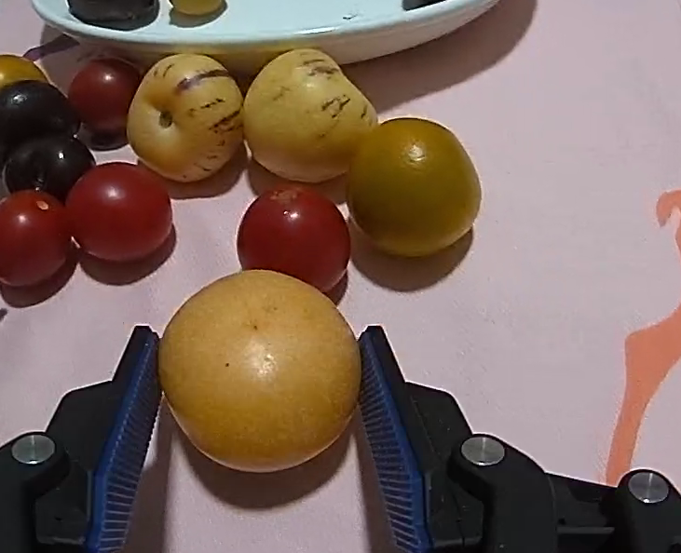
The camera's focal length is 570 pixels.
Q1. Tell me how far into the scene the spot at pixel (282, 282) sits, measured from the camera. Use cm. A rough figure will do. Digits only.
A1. 12

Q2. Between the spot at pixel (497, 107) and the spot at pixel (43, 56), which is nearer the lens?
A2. spot at pixel (497, 107)

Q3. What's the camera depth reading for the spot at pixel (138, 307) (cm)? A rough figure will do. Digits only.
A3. 16

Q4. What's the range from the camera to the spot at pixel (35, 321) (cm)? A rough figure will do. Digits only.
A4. 16

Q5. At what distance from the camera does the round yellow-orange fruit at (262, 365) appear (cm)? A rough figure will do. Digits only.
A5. 10

